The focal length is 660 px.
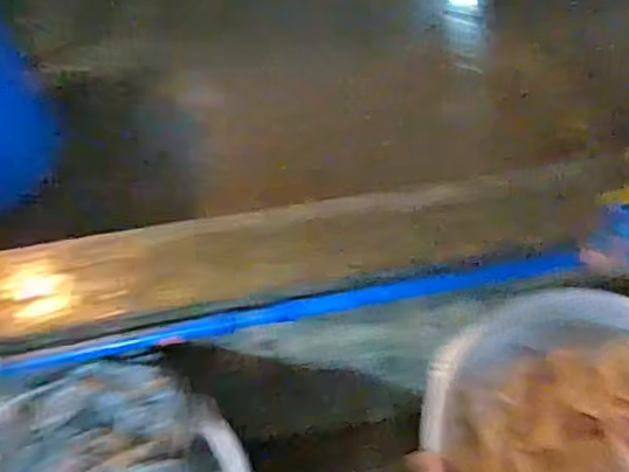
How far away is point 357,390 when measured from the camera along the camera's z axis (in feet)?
4.114

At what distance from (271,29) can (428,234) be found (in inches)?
47.96

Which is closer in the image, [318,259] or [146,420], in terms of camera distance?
[146,420]

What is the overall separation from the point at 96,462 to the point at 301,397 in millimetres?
471

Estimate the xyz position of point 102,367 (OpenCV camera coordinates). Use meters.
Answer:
(-0.276, 0.184, 0.979)

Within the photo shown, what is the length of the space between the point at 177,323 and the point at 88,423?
0.197m

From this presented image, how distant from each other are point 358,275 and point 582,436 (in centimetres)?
41.8

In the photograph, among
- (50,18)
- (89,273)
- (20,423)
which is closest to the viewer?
(20,423)

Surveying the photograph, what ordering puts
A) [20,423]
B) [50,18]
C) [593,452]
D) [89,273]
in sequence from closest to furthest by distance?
[593,452], [20,423], [89,273], [50,18]

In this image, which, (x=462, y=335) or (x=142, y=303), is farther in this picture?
(x=142, y=303)

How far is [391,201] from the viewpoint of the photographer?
103.2 cm

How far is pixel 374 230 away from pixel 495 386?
302 millimetres

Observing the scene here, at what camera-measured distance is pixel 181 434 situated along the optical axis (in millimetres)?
907

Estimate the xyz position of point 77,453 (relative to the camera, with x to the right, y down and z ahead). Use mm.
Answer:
(-287, 280, 909)

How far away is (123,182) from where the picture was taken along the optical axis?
2.055 m

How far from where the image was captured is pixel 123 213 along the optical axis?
213.8cm

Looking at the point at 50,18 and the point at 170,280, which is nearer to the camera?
the point at 170,280

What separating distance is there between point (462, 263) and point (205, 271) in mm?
394

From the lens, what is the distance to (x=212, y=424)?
3.000 feet

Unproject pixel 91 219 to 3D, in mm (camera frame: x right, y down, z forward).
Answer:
(-601, -38, 2079)

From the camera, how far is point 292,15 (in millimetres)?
2140

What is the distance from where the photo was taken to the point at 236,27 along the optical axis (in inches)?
80.46

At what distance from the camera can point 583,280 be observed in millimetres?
966
